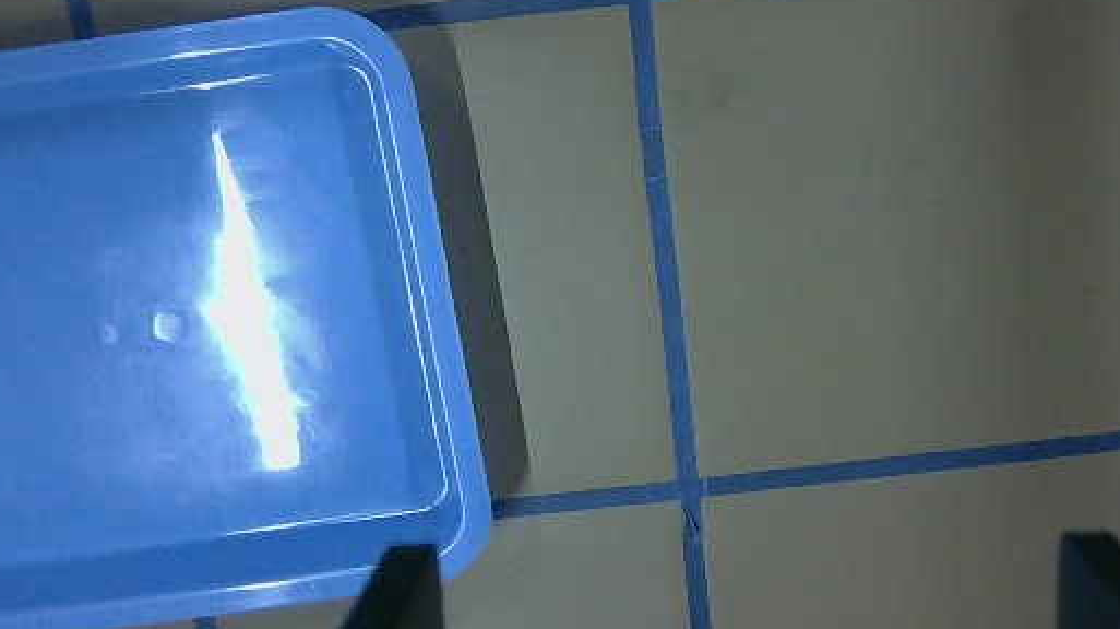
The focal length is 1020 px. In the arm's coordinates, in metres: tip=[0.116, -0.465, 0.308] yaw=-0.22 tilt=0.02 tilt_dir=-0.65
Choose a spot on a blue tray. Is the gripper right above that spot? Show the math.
Blue tray: at (219, 411)
Spot straight below the gripper: (682, 238)
Gap right in the picture ≈ -0.221 m
Gap up in the picture ≈ -0.079 m
Picture right, in the arm's axes = (cos(yaw), sin(yaw)) = (cos(-0.22), sin(-0.22)) = (0.976, -0.218)
Picture up, in the arm's axes = (-sin(yaw), cos(yaw)) = (0.218, 0.976)
Move = gap right × picture right + gap up × picture up = -0.221 × (0.976, -0.218) + (-0.079) × (0.218, 0.976) = (-0.233, -0.029) m
Target = tip + move = (0.116, -0.465) + (-0.233, -0.029) = (-0.117, -0.494) m
Distance to move = √((-0.233)² + (-0.029)²) = 0.235 m
Lined up (within 0.02 m)? 0.235 ≥ 0.02, so no
